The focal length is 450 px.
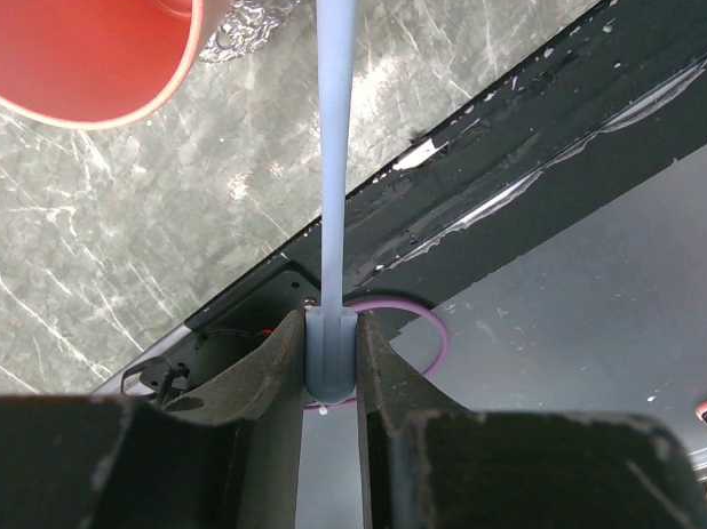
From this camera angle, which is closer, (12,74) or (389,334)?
(12,74)

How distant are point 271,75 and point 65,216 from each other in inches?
7.17

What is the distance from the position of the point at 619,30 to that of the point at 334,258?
22.9 centimetres

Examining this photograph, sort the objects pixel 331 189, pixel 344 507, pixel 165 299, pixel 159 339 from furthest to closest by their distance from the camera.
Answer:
pixel 344 507
pixel 159 339
pixel 165 299
pixel 331 189

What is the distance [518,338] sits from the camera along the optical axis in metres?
0.39

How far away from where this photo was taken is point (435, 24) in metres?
0.24

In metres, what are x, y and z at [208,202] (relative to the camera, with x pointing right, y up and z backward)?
(-0.100, 0.043, -0.309)

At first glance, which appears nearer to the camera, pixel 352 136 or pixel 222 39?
pixel 222 39

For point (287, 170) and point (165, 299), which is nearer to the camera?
point (287, 170)

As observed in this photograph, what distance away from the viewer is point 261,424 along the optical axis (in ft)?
0.22

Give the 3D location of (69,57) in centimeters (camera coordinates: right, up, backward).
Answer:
(-10.3, 7.5, -16.0)

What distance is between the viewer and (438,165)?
0.29 meters

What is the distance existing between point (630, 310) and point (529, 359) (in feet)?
0.30

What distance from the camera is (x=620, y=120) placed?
10.74 inches

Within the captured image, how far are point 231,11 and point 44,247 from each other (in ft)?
0.74

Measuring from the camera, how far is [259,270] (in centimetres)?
34.4

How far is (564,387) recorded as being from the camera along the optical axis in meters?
0.43

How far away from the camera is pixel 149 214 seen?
1.032ft

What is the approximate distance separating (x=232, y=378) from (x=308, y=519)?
59.3 cm

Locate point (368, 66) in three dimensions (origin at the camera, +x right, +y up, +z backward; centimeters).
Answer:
(0.9, 11.4, -25.7)

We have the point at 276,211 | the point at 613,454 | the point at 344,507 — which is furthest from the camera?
the point at 344,507

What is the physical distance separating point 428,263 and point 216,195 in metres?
0.16

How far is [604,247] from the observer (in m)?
0.33
